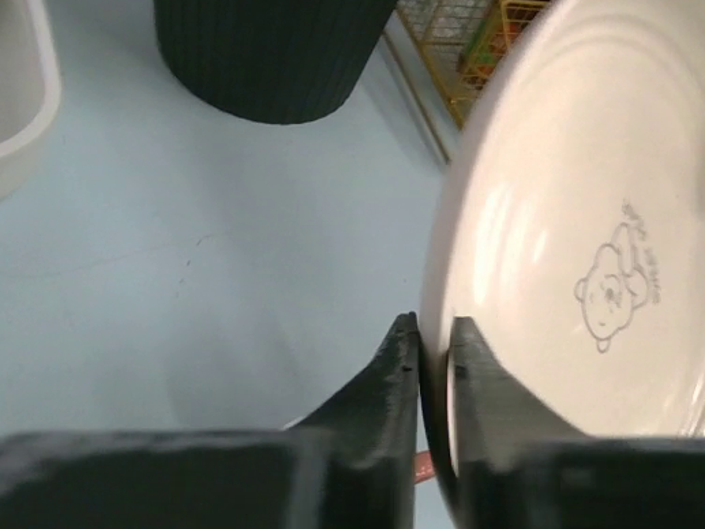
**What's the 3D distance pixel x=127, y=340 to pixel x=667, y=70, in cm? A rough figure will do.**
36 cm

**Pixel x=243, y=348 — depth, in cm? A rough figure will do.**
43 cm

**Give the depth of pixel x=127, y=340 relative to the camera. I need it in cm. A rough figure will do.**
41 cm

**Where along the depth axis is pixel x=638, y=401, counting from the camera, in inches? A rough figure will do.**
8 in

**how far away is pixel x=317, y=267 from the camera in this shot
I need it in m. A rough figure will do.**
0.48 m

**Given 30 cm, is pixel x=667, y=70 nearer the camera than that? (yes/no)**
Yes

